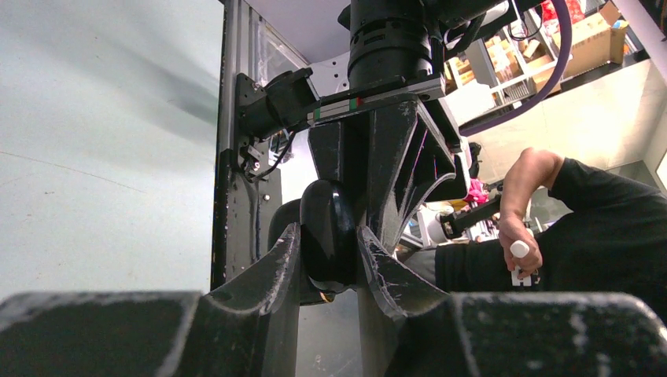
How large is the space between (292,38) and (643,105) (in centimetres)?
443.8

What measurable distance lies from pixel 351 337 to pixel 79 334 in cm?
66.6

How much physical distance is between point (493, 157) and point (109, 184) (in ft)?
15.128

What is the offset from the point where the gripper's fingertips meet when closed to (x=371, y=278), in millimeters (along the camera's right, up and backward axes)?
(11, -5, 60)

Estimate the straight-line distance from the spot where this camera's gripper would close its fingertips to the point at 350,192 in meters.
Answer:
0.031

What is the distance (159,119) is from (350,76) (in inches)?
12.94

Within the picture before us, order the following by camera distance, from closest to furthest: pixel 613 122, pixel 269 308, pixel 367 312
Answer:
pixel 269 308 < pixel 367 312 < pixel 613 122

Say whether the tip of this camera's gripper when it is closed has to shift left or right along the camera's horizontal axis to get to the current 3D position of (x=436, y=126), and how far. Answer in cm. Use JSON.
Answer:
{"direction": "right", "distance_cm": 6.3}

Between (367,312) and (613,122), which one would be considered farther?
(613,122)

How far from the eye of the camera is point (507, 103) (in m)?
3.991

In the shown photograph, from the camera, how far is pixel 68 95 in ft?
1.177

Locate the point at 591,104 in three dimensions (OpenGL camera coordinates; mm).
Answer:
(2846, 946, -3727)

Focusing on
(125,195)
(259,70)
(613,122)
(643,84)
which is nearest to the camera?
(125,195)

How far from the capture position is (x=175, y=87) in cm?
48.6

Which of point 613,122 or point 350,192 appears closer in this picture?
point 350,192

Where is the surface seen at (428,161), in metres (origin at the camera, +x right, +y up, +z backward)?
(0.058, 0.017, -0.213)

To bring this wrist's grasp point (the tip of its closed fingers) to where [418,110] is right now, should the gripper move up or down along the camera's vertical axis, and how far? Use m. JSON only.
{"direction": "up", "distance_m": 0.059}

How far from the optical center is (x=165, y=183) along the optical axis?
16.68 inches

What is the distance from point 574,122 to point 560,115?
18.0cm

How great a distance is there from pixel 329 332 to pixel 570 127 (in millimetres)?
4422

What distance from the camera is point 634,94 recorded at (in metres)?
3.572

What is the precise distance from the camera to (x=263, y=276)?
0.290ft

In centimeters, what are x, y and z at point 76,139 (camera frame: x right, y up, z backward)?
(-27.3, 5.2, -35.2)

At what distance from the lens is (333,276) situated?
13.8 centimetres

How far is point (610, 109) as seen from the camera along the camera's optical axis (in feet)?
12.152

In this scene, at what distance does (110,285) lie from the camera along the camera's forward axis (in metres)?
0.334

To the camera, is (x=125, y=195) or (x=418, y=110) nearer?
(x=418, y=110)
